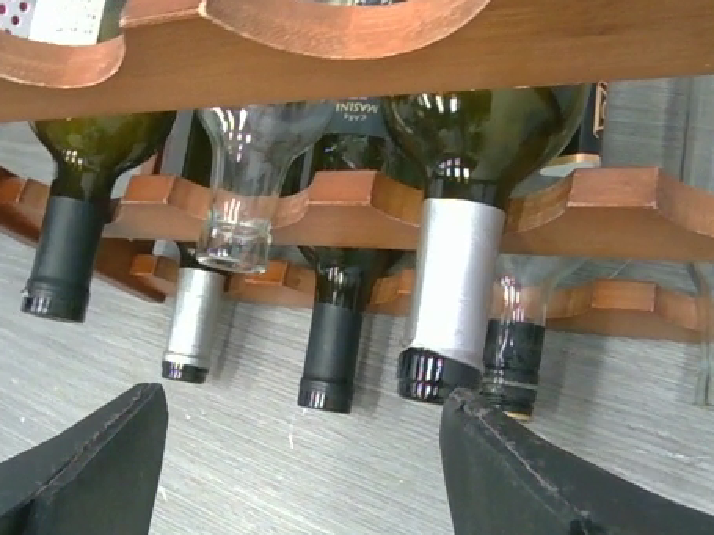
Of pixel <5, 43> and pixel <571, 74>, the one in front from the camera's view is pixel <571, 74>.
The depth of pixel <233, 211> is 278 mm.
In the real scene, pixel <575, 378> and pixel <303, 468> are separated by 158 mm, point to point.
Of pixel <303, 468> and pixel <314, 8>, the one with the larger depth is pixel <303, 468>.
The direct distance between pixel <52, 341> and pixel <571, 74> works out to 449 mm.
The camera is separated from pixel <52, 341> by 496 mm.
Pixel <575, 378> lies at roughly 351 mm from the camera.
